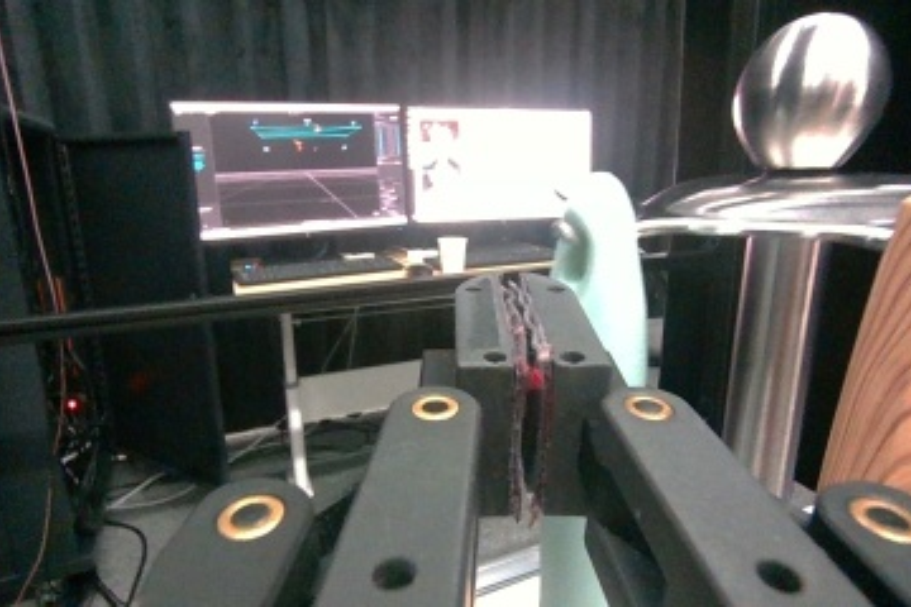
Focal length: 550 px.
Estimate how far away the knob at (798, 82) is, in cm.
12.8
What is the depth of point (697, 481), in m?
0.060
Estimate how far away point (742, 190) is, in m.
0.127
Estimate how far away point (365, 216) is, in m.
1.579
